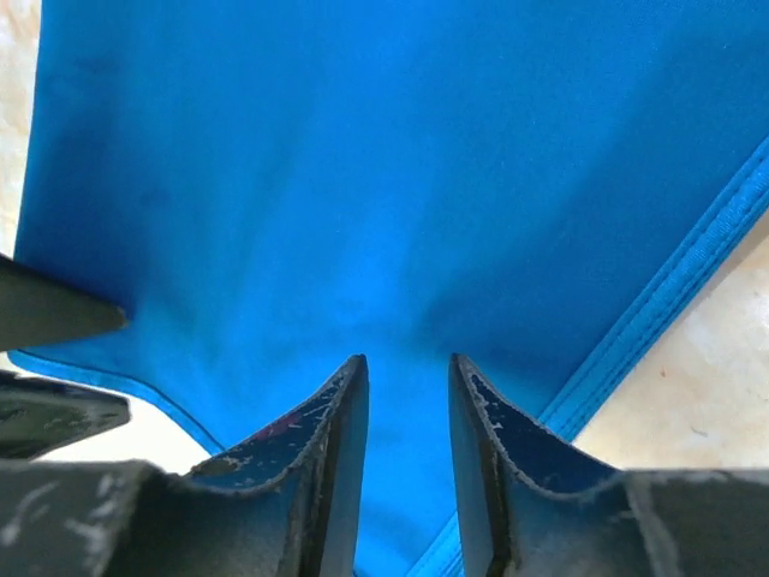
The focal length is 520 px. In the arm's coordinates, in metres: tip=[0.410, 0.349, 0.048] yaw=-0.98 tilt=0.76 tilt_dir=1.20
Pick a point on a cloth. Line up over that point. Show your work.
Cloth: at (409, 180)
Where the gripper would land: (444, 338)
Gap right in the image ≈ -0.012 m
Gap up in the image ≈ 0.050 m
Image right, in the arm's axes = (cos(yaw), sin(yaw)) = (cos(-0.98), sin(-0.98)) = (0.557, -0.830)
Image up, in the arm's axes = (-sin(yaw), cos(yaw)) = (0.830, 0.557)
Move = gap right × image right + gap up × image up = -0.012 × (0.557, -0.830) + 0.050 × (0.830, 0.557) = (0.035, 0.038) m
Target = tip + move = (0.410, 0.349) + (0.035, 0.038) = (0.445, 0.387) m
Length of the move = √(0.035² + 0.038²) = 0.052 m
Already lined up (within 0.02 m)? 0.052 ≥ 0.02, so no
